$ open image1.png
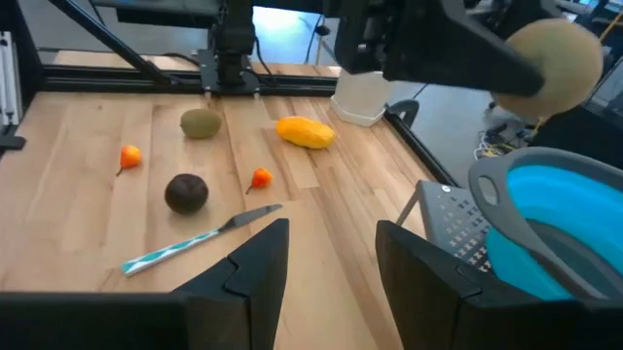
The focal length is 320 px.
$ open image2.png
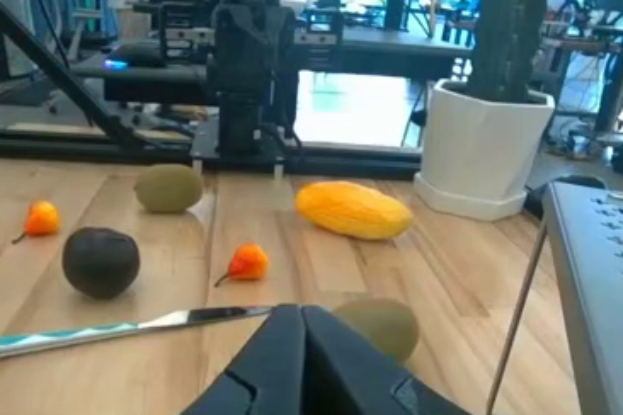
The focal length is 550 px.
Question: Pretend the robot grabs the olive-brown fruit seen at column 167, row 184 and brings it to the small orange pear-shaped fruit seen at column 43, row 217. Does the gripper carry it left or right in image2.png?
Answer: left

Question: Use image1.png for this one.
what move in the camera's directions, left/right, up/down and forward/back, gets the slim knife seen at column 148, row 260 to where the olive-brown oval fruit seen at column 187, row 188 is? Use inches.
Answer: right 1.1, up 3.4 and forward 2.0

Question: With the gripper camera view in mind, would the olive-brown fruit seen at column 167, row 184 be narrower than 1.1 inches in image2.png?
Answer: nope

